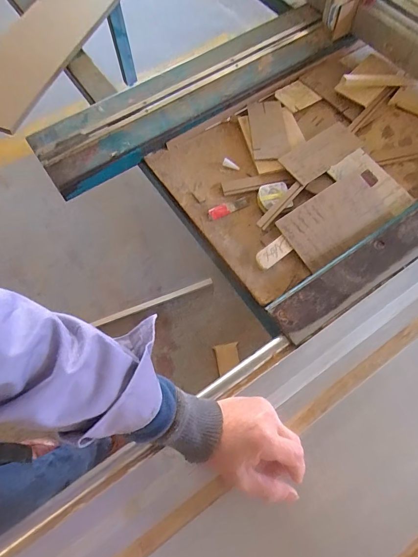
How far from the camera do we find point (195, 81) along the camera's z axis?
683 mm

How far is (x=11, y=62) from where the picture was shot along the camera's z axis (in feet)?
3.930

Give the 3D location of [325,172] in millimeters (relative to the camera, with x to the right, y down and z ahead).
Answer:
(203, -184, 610)

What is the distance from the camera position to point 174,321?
132.2 cm

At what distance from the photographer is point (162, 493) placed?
0.409 metres

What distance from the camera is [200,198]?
2.036ft

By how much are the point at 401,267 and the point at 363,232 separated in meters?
0.084

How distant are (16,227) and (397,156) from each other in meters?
1.470

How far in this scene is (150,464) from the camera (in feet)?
1.387

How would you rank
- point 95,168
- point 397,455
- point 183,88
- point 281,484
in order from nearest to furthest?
point 281,484 → point 397,455 → point 95,168 → point 183,88

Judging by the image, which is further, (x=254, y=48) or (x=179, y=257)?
(x=179, y=257)

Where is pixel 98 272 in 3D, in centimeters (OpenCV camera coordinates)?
(-46.6, -2.6, 148.2)

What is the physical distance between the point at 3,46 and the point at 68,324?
1226 mm

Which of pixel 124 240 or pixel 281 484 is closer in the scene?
pixel 281 484

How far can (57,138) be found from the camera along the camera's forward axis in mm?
625

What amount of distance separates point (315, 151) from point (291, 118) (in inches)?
4.22

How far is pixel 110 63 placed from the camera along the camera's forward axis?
1235mm

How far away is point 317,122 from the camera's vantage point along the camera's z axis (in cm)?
67.5

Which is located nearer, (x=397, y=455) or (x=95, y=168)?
(x=397, y=455)

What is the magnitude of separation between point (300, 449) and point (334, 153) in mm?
494

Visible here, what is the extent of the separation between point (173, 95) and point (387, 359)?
589 mm

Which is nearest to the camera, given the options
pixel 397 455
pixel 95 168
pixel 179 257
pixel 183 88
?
pixel 397 455

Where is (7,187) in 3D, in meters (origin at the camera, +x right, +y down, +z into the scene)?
(-0.865, -0.390, 1.510)
